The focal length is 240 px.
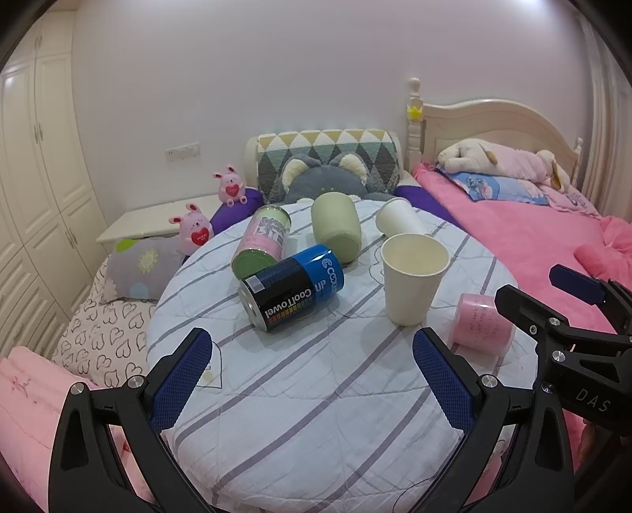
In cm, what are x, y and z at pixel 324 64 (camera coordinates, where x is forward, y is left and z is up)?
(90.9, -6.7, 95.1)

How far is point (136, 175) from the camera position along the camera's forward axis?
1.247m

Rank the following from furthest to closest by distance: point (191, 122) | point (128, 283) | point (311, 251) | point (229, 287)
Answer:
point (191, 122) > point (128, 283) > point (229, 287) > point (311, 251)

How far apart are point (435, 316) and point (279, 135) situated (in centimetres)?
110.8

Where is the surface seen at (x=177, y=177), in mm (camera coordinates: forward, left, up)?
(1282, 823, 504)

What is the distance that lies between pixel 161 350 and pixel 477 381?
30.5cm

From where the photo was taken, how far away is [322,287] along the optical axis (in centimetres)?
26.7

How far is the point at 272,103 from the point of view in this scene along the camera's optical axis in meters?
1.044

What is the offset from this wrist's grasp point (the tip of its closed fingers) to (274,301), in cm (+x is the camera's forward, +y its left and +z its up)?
(11.0, 3.6, -0.8)

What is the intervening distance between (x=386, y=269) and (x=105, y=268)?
59.06 inches

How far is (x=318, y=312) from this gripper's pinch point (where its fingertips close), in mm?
159

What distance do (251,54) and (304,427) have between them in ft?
4.547

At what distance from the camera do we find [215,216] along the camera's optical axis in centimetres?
86.1

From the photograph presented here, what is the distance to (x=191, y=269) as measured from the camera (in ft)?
1.211

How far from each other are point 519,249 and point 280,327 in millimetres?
778

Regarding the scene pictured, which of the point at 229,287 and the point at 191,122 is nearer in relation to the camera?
the point at 229,287

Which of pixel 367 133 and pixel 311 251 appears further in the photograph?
pixel 367 133

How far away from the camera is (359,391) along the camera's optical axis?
20.0 cm

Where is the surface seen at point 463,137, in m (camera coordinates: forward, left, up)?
(1.046, -0.863, 0.688)

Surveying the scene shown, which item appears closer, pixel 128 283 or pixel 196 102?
pixel 128 283

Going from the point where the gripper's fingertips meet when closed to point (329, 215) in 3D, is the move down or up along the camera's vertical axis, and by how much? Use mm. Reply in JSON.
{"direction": "up", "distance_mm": 99}

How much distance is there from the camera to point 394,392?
19.3cm

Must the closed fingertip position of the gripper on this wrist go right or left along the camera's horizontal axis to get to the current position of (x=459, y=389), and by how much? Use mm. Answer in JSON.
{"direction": "right", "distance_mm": 53}

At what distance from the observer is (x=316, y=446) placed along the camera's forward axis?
0.158 meters

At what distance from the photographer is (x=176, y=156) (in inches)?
47.21

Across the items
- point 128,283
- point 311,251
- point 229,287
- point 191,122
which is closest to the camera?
point 311,251

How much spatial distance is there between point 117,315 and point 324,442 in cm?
112.2
